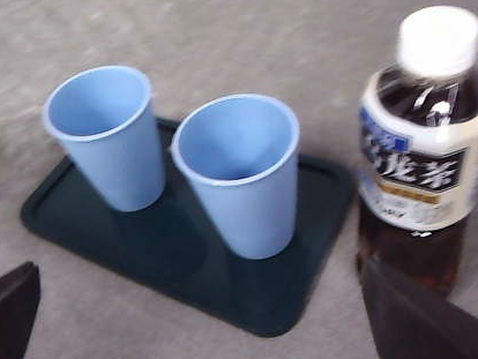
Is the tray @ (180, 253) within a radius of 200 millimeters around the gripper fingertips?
no
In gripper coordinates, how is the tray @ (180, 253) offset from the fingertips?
left by 17 millimeters, down by 152 millimeters, forward by 251 millimeters
